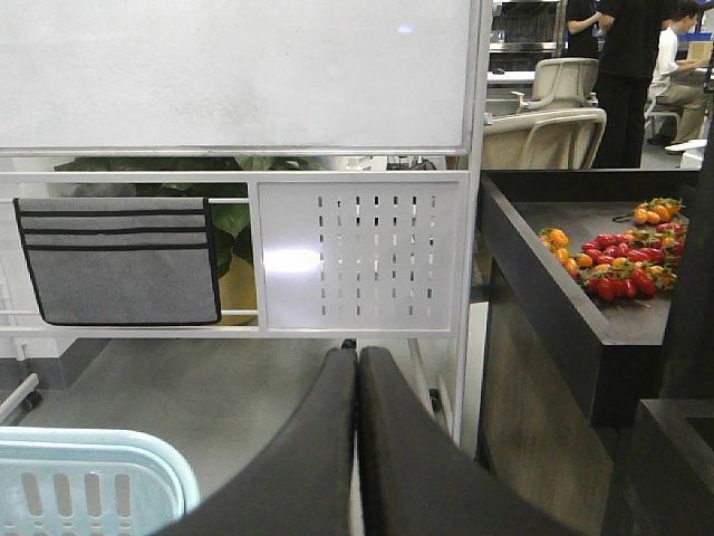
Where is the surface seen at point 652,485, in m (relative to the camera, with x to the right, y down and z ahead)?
(0.240, 0.189, 0.449)

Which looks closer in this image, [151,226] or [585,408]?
[585,408]

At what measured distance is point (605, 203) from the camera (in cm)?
119.8

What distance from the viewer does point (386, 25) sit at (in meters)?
1.02

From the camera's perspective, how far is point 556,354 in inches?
27.17

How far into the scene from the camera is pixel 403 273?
1199mm

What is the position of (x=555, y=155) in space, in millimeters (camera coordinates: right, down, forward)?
(463, -221, 1281)

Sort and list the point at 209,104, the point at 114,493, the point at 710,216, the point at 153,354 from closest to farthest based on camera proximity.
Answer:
the point at 114,493, the point at 710,216, the point at 209,104, the point at 153,354

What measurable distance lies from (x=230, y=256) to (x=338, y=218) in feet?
2.24

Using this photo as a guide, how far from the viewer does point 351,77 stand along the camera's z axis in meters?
1.05

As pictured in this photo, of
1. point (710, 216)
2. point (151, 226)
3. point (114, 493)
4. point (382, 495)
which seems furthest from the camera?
point (151, 226)

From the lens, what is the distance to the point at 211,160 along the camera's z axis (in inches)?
46.81

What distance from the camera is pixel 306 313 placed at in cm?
124.3

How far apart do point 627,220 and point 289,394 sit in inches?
42.37

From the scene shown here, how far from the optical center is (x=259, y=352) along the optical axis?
1939 mm

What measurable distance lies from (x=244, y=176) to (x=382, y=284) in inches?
14.60

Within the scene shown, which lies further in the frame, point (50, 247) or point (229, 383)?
point (229, 383)

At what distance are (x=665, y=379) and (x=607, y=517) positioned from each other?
0.24 m

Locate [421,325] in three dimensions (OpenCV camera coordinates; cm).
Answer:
(15.0, 16.7, 124.5)

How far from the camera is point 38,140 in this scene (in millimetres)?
1110

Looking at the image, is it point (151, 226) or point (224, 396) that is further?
point (224, 396)

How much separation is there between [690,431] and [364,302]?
83.4 cm

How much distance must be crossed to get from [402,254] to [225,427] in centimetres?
77.1
